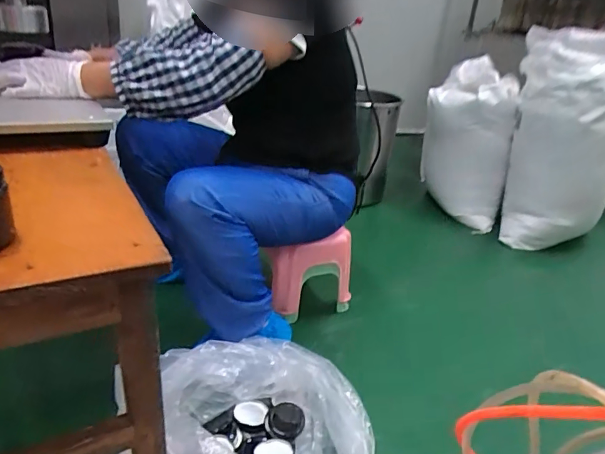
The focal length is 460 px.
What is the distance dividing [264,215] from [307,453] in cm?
40.5

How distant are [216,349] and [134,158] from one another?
0.49 m

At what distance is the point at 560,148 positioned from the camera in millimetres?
1379

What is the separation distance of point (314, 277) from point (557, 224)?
36.18 inches

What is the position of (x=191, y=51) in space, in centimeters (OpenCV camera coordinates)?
(-17.0, -26.9, 70.5)

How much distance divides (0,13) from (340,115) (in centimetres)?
58.4

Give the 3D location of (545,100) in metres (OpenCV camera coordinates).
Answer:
(0.703, -0.364, 1.305)

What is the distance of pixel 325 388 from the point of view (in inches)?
31.19

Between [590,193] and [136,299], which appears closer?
[136,299]

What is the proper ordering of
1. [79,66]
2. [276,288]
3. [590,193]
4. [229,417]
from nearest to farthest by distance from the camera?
[79,66] → [229,417] → [276,288] → [590,193]

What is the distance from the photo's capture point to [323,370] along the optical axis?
0.80 m

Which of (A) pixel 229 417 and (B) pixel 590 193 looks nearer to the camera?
(A) pixel 229 417

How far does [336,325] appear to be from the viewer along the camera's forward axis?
109.0cm

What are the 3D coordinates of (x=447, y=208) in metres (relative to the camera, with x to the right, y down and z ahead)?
(0.516, -0.066, 1.617)

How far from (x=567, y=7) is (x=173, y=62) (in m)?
1.55

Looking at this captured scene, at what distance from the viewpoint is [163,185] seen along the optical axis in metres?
1.07

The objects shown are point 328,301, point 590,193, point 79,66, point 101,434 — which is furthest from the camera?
point 590,193

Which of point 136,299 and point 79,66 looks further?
point 79,66

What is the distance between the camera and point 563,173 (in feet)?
4.68

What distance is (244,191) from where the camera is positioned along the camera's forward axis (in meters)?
0.79

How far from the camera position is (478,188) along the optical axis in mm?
1602

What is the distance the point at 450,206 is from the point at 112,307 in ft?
4.57

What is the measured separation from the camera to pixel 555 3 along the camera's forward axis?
5.198ft
